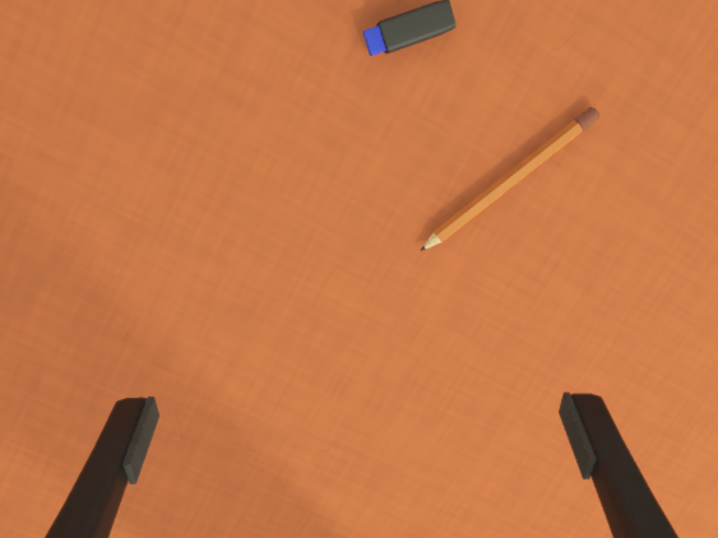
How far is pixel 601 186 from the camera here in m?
0.321

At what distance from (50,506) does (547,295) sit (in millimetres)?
301

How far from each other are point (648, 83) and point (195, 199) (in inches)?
9.31

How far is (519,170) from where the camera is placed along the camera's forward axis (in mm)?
308

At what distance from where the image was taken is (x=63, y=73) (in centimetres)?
28.4

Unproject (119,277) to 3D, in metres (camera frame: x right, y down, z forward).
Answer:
(-0.122, 0.004, 0.309)

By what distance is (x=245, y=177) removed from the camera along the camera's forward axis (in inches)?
11.92

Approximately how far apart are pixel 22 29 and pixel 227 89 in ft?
0.307

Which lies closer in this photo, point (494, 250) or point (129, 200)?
point (129, 200)

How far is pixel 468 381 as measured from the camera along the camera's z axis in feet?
1.121

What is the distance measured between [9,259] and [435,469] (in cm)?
25.6

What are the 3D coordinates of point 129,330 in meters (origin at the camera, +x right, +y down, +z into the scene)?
(-0.120, 0.032, 0.316)

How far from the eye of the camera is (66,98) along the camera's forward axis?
286mm

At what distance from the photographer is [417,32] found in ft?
0.927

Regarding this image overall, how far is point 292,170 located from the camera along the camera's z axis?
304mm

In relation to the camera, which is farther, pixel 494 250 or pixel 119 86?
pixel 494 250
